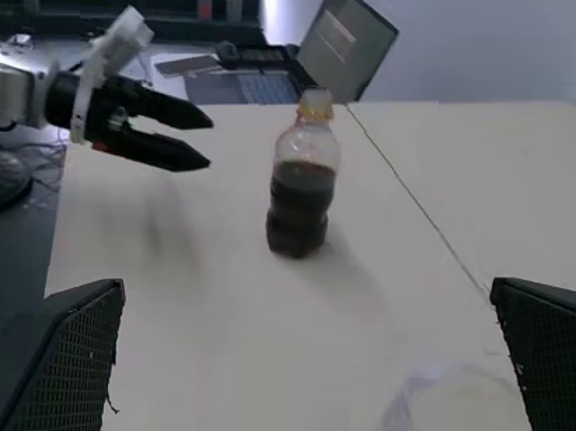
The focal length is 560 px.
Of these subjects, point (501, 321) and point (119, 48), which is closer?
point (501, 321)

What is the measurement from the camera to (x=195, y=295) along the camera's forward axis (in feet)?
1.55

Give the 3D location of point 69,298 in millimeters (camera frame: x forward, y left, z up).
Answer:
(84, 34, -13)

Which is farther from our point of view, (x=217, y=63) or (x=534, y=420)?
(x=217, y=63)

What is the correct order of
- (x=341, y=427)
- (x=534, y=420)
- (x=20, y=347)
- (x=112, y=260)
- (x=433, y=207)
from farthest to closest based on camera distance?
(x=433, y=207) → (x=112, y=260) → (x=341, y=427) → (x=534, y=420) → (x=20, y=347)

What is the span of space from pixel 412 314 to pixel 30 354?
454 mm

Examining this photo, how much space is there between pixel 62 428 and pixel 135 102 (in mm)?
441

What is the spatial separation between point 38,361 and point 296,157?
41.4cm

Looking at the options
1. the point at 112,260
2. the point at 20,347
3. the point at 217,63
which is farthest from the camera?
the point at 217,63

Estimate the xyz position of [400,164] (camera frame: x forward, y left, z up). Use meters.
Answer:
(0.708, -0.139, 0.063)

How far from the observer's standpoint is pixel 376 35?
1016 millimetres

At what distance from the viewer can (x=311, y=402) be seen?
400 millimetres

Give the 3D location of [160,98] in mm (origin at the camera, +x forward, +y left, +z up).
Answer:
(501, 116, 106)

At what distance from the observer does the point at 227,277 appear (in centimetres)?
49.8

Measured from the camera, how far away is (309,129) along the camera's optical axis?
46.8cm

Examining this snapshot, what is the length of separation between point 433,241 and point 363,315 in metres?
0.14

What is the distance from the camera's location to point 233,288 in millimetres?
487

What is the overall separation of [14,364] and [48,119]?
0.45 metres

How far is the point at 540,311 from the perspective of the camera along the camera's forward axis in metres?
0.09

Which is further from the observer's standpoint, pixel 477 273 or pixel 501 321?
pixel 477 273

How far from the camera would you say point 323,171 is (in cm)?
47.4

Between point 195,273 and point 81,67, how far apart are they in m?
0.20

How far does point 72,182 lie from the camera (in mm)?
571
